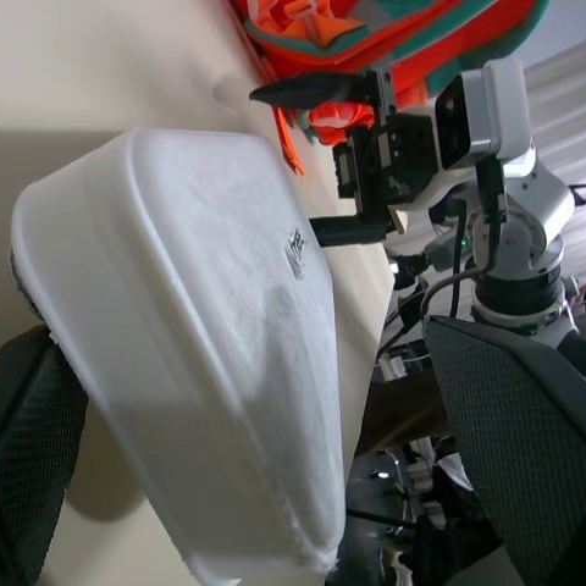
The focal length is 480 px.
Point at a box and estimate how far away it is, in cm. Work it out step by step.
Pixel: (192, 355)
Endpoints: (108, 143), (335, 560)
Size in the image = sqrt((335 - 108)^2 + (560 - 143)^2) = 475 px
Real size ≈ 7.7 cm
Depth = focal length * real size / size in the image = 480 * 7.7 / 475 = 7.8 cm
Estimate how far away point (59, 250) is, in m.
0.072
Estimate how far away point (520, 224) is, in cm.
32.3
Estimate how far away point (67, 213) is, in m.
0.072
